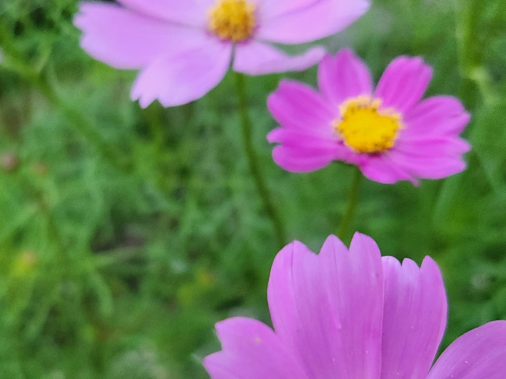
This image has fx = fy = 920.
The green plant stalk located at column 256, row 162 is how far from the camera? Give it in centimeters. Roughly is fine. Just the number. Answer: 19
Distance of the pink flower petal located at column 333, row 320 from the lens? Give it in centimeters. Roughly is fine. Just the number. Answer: 14
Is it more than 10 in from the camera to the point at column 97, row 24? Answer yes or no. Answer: No.
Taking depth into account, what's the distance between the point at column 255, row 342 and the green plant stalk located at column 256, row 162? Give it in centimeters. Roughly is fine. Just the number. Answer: 6
